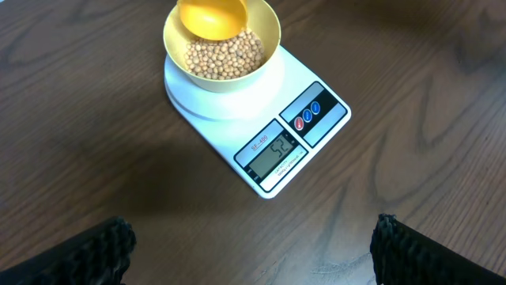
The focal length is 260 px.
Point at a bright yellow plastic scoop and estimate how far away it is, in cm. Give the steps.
Position in the image: (213, 18)
Edges: (181, 20), (247, 20)
Span in the image = 247 − 181 = 66 px
Physical span ≈ 6.7 cm
Depth = focal length × physical span / span in the image = 260 × 6.7 / 66 = 26.4 cm
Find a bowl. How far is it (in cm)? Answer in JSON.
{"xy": [264, 24], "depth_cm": 28.8}
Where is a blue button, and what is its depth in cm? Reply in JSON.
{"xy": [315, 106], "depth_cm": 30.4}
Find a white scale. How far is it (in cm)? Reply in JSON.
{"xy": [267, 123], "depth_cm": 29.4}
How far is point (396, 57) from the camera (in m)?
0.355
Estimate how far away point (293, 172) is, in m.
0.283
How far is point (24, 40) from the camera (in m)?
0.351
